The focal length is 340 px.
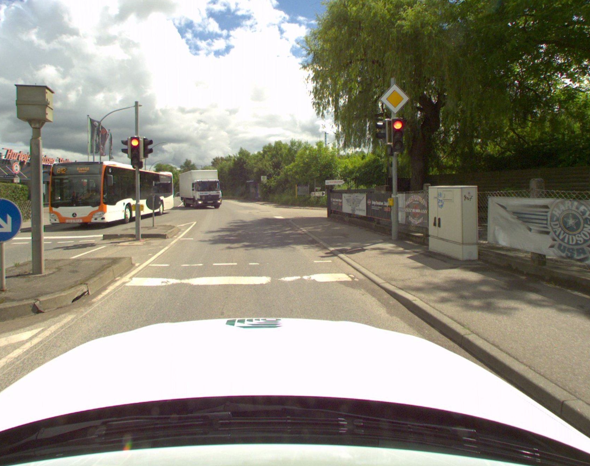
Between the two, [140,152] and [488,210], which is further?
[140,152]

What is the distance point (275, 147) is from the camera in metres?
48.2

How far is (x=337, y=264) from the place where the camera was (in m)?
7.00

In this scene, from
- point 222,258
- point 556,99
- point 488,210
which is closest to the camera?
point 488,210

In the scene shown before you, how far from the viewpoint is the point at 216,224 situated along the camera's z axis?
48.9 ft

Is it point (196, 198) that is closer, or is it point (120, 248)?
point (120, 248)

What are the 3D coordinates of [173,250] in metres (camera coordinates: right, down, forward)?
(-3.16, 0.44, 8.46)

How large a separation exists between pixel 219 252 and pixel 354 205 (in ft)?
23.1

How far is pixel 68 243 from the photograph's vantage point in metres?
9.51

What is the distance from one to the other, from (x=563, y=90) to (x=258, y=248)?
1876cm

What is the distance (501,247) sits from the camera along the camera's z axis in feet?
20.7

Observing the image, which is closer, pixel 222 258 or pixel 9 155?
pixel 222 258

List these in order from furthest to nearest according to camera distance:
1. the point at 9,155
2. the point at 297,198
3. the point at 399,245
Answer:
the point at 297,198 → the point at 9,155 → the point at 399,245

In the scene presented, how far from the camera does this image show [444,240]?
288 inches

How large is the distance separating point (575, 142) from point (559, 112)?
474 centimetres

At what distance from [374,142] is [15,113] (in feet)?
57.5

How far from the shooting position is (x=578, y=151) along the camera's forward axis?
14896mm

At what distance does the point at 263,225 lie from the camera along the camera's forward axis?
14.2 m

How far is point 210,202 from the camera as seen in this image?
29.5 m

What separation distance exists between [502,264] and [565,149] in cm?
1300

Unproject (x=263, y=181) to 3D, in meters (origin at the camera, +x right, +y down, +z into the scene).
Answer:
(-4.55, -6.80, 45.11)

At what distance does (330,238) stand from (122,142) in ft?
22.4

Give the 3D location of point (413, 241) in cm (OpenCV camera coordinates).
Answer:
(290, 16, 913)
